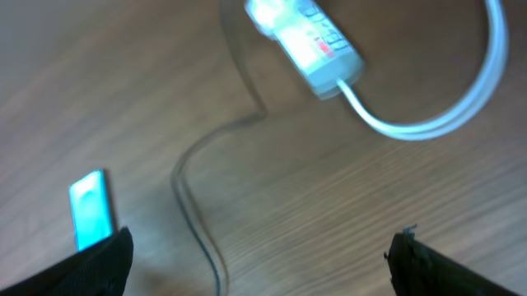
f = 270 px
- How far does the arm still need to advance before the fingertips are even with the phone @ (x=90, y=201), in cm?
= 26.7
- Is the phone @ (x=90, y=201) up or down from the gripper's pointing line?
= down
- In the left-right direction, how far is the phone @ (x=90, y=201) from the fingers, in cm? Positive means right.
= -26.7
